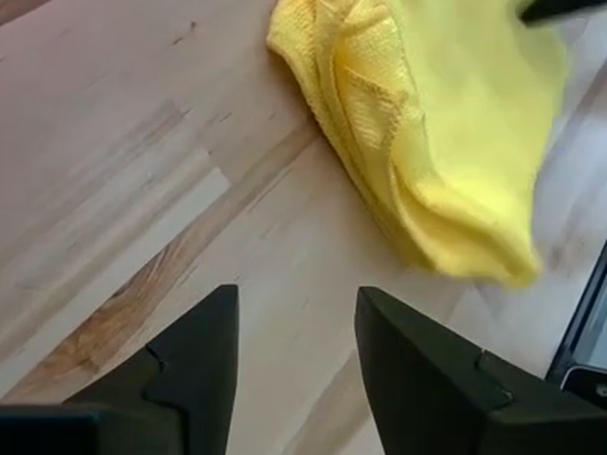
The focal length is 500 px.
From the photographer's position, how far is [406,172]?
222 mm

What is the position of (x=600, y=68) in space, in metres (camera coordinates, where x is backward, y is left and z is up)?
(-0.419, -0.238, 0.129)

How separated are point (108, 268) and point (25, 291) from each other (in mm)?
27

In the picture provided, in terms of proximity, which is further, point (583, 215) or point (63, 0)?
point (583, 215)

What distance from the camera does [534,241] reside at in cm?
33.7

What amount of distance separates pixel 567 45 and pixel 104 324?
0.384 meters

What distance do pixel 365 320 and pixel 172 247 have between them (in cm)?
10.4

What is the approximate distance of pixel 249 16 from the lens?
210 millimetres

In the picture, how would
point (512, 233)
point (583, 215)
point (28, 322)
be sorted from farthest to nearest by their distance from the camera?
point (583, 215)
point (512, 233)
point (28, 322)

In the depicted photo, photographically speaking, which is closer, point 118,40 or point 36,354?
point 36,354

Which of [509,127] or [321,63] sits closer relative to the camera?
[321,63]

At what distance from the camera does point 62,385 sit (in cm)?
15.5

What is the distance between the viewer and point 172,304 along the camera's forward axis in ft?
0.592

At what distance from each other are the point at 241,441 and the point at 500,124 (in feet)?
0.698

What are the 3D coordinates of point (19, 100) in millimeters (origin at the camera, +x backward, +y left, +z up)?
(-152, 92, 41)

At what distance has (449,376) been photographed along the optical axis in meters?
0.068

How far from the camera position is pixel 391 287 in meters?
0.252

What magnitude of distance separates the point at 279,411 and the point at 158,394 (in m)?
0.158

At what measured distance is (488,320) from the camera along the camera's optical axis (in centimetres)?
30.0

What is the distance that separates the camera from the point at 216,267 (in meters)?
0.193

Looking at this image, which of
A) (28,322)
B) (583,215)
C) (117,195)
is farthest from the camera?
(583,215)

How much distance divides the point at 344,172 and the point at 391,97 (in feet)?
0.139

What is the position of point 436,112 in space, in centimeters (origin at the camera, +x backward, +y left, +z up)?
(-24.5, -6.3, 5.5)
